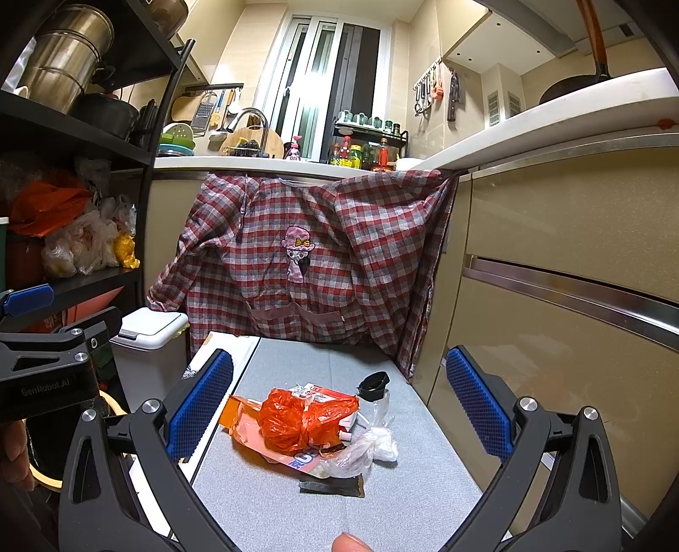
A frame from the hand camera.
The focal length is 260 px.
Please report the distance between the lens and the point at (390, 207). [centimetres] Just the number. 57.5
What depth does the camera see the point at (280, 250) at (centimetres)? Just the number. 74.1
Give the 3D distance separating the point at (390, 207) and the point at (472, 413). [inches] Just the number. 21.2
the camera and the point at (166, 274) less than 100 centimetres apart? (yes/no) yes
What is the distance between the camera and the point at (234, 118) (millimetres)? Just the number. 1173
